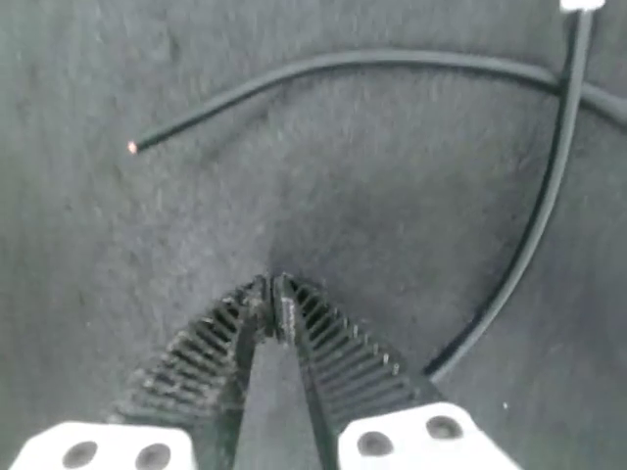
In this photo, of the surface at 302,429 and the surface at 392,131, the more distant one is the surface at 302,429.
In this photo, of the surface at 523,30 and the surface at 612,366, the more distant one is the surface at 612,366.
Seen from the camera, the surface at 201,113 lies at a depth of 115 mm.
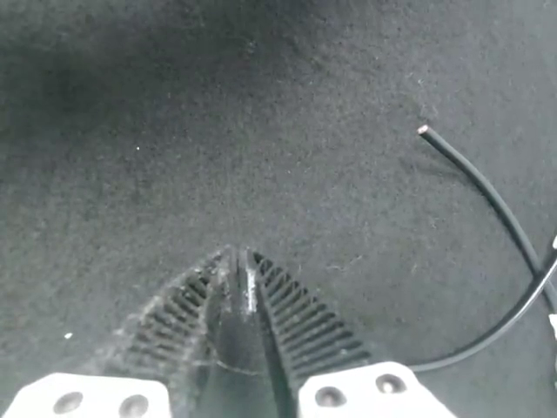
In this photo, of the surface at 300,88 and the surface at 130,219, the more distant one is the surface at 300,88.
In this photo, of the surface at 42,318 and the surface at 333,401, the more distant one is the surface at 42,318.
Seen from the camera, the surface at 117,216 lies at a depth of 143 mm.
